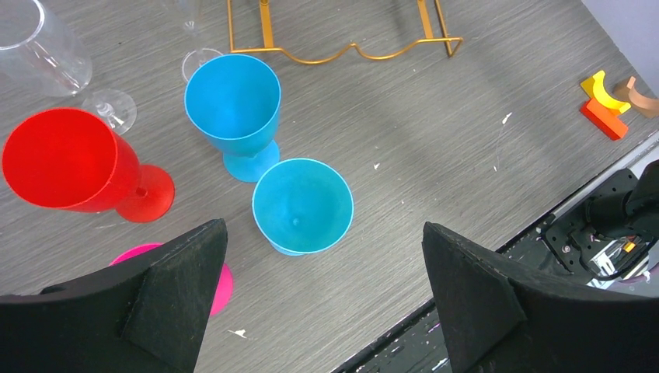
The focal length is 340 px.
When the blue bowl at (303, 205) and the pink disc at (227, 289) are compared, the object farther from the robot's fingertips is the pink disc.
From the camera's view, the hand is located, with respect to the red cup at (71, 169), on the right.
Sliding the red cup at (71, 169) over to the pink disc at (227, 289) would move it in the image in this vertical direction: down.
